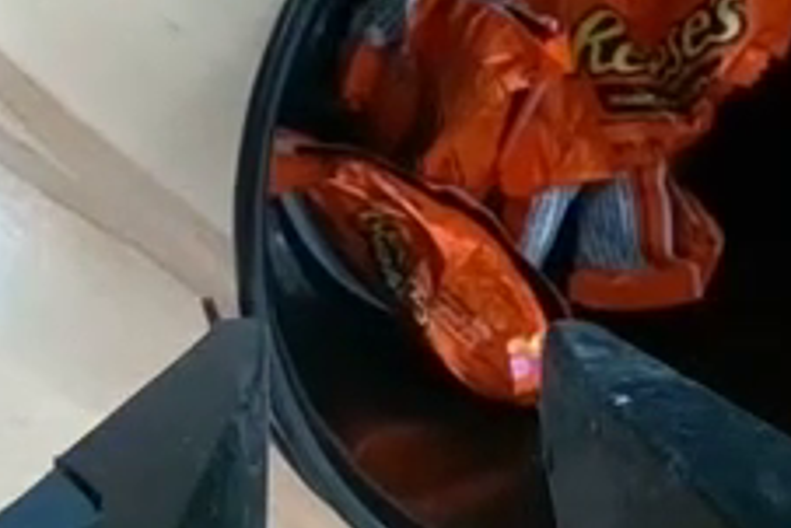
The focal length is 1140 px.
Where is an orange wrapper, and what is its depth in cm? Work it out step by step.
Pixel: (414, 236)
Edges: (382, 292), (472, 203)
Apparent span = sqrt((472 - 382)^2 + (292 - 203)^2) = 127 px
True span: about 2.7 cm
Distance from the camera = focal length * true span / apparent span = 1140 * 2.7 / 127 = 24.2 cm
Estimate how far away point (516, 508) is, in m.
0.211
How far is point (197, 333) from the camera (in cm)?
28.0
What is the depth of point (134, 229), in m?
0.272
